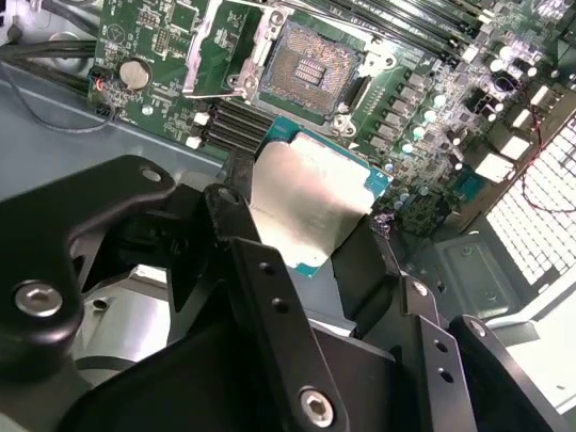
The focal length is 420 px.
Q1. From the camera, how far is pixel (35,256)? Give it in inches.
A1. 2.6 in

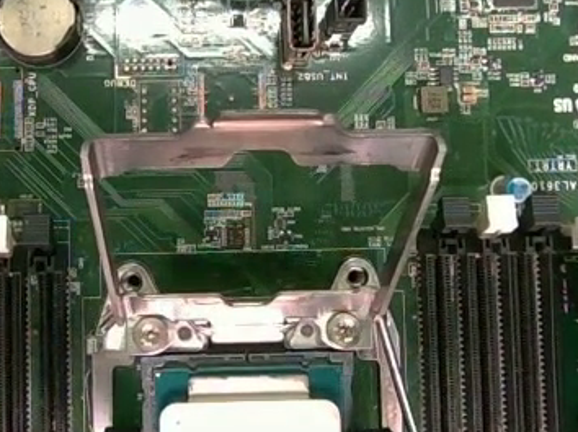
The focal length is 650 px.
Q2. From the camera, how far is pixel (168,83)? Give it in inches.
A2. 6.3 in

